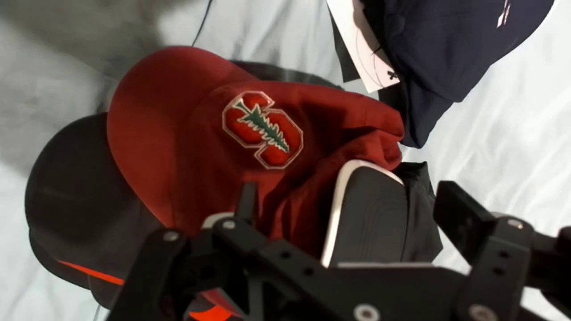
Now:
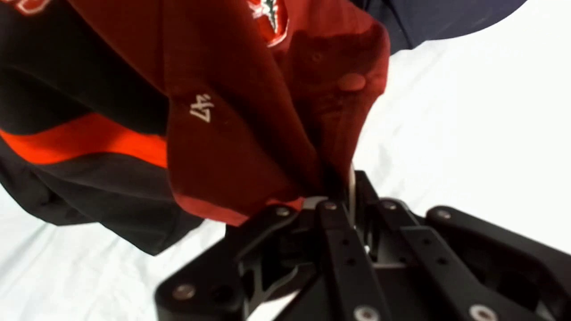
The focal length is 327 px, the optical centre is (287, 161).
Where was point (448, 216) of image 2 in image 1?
on the gripper
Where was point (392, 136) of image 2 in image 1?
[466, 169]
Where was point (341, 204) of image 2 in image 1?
on the gripper
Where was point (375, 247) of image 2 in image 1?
on the gripper
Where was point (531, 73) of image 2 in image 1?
out of view
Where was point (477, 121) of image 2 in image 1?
[544, 122]
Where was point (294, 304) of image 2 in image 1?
on the gripper
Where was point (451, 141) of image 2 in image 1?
[526, 149]
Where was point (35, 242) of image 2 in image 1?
out of view
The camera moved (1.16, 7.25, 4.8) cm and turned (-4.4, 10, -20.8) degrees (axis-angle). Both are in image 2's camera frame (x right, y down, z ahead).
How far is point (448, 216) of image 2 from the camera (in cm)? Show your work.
In image 1: it moves with the camera, so can't triangulate
Estimated depth ≈ 12.0 cm
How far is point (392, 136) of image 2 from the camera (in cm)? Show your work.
In image 1: (466, 169)
Lens distortion: small
With the camera's turn undone = (466, 169) rotated by (4.4, -10, 20.8) degrees = (389, 193)
Shift in y = 193 - 136 = 57 px
Pixels from centre = 193 - 161 = 32 px
Depth = (focal length × move down - pixels from centre × move ahead) / shift = (327 × 7.25 - 32 × 4.8) / 57 = (2370.75 - 153.6) / 57 = 2217.15 / 57 = 38.9 cm
